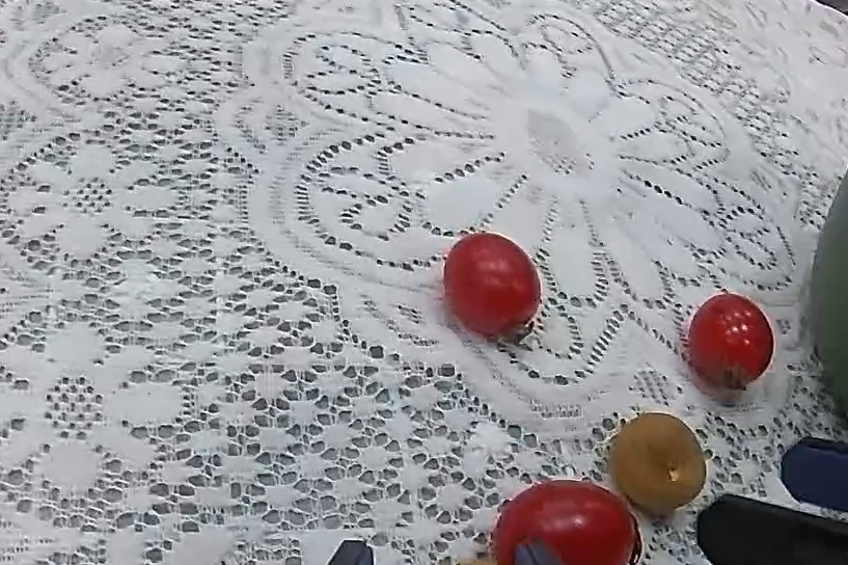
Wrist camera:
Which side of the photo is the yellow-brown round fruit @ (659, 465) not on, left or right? left
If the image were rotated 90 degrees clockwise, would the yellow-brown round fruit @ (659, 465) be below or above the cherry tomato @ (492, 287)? below
